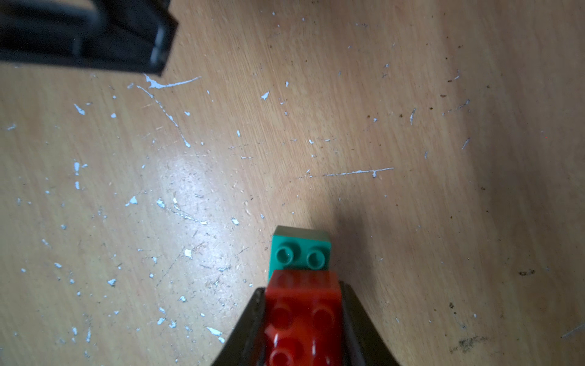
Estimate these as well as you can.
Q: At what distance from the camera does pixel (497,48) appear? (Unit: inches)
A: Looks like 7 in.
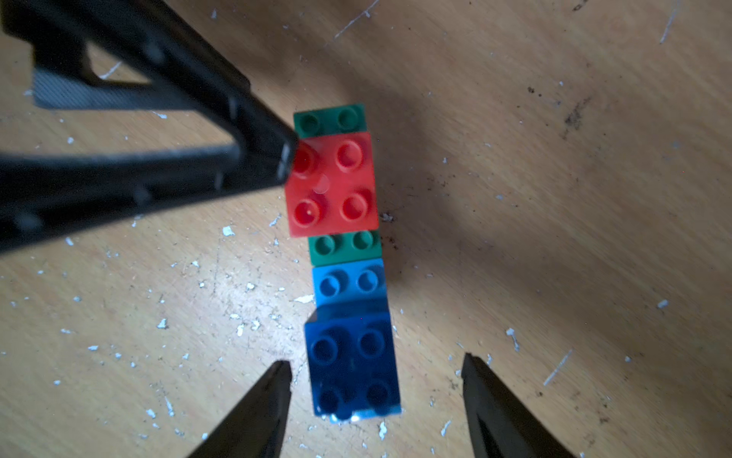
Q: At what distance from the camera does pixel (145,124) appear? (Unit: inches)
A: Looks like 7 in.
